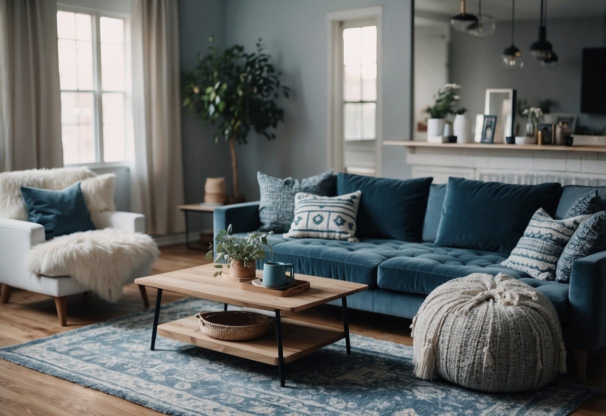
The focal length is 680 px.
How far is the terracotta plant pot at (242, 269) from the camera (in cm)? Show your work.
Opposite edges: (229, 269), (256, 269)
Real size: about 14.1 cm
Size in pixels = 256 - 229 = 27 px
Depth = focal length * real size / size in pixels = 680 * 14.1 / 27 = 355.1 cm
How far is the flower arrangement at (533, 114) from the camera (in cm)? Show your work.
Opposite edges: (521, 114), (543, 114)
Real size: about 16.9 cm
Size in pixels = 543 - 521 = 22 px
Depth = focal length * real size / size in pixels = 680 * 16.9 / 22 = 522.4 cm
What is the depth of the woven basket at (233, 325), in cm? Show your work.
Opposite edges: (199, 325), (269, 325)
Real size: about 35.6 cm
Size in pixels = 269 - 199 = 70 px
Depth = focal length * real size / size in pixels = 680 * 35.6 / 70 = 345.8 cm
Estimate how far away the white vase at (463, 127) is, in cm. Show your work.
Opposite edges: (462, 114), (462, 143)
Real size: about 24.3 cm
Size in pixels = 143 - 114 = 29 px
Depth = focal length * real size / size in pixels = 680 * 24.3 / 29 = 569.8 cm
